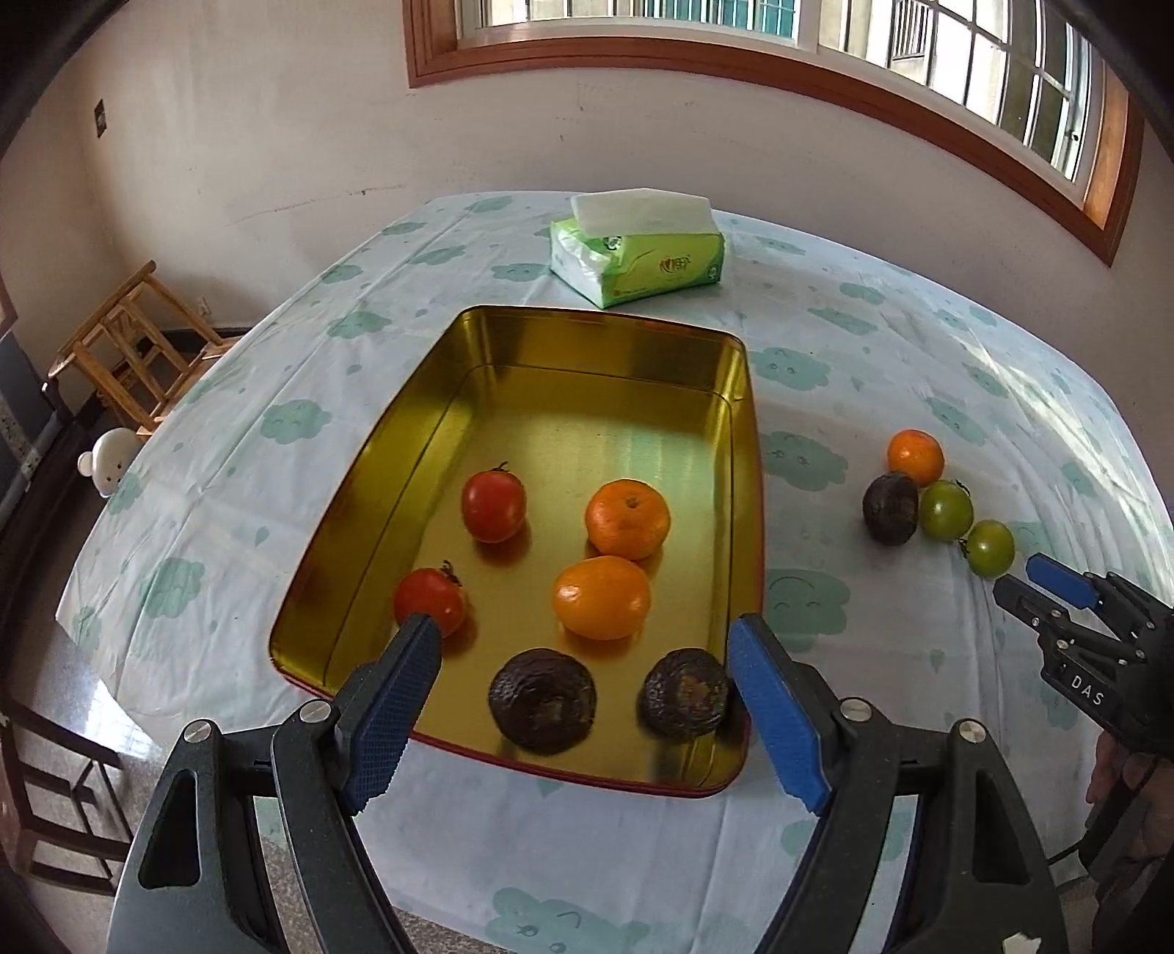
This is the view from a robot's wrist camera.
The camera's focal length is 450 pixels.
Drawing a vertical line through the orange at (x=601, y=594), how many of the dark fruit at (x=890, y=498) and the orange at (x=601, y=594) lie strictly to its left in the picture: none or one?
None

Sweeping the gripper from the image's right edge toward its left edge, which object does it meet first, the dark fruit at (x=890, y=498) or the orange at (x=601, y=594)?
The dark fruit

